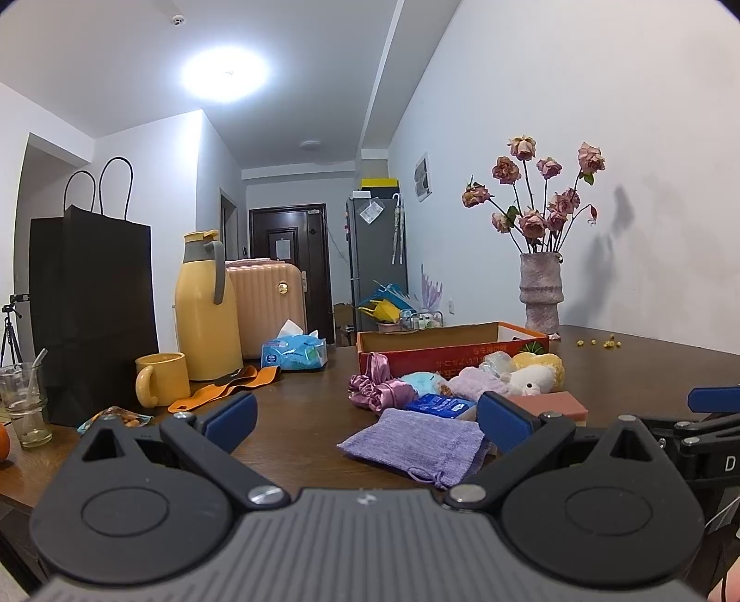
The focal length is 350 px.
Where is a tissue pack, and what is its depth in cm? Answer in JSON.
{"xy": [293, 351], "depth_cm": 69.0}
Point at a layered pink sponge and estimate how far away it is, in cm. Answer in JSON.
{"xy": [550, 403], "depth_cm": 33.5}
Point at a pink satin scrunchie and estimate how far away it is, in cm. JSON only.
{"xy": [379, 386], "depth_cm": 42.1}
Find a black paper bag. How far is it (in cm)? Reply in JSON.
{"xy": [93, 315], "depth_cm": 38.1}
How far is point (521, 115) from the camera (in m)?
1.15
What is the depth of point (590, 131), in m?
0.79
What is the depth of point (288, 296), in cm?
79.8
